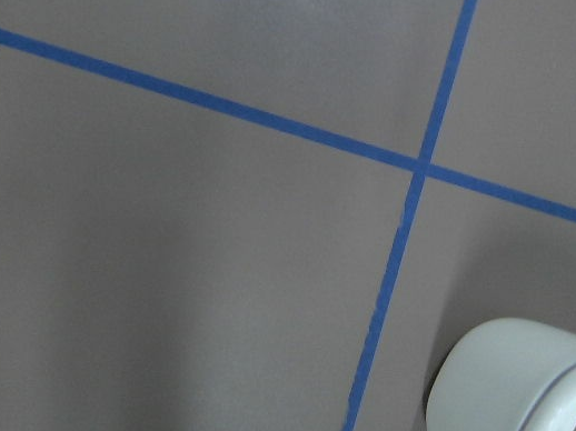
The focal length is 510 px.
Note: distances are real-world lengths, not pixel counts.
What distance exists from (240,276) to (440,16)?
24.0 centimetres

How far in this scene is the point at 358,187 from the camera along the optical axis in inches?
14.73

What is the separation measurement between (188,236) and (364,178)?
13.3 cm

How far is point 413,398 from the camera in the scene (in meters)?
0.381

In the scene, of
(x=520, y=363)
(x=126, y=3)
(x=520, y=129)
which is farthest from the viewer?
(x=520, y=129)

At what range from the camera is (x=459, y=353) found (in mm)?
355

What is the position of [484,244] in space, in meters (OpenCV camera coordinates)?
(0.148, 0.022, 0.383)

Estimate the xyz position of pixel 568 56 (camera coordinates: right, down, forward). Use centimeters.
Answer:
(21.4, -12.2, 38.4)

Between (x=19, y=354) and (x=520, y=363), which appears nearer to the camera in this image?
(x=520, y=363)

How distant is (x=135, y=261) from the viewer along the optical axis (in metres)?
0.363

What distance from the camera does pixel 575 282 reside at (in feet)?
1.277

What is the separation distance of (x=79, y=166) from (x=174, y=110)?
0.075 meters

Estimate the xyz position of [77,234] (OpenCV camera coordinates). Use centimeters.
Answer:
(-14.5, 1.3, 36.0)

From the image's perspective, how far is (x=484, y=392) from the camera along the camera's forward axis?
30.1 cm

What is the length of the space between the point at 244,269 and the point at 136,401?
120mm

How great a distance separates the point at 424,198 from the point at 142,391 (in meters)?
0.246

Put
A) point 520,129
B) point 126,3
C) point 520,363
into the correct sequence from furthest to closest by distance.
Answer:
point 520,129, point 126,3, point 520,363

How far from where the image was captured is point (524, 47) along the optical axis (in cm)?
38.1

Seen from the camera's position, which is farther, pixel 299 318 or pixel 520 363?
pixel 299 318

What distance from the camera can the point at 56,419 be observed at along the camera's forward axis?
1.188ft

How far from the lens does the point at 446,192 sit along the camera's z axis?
1.245 ft

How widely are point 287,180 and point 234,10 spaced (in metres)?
0.125
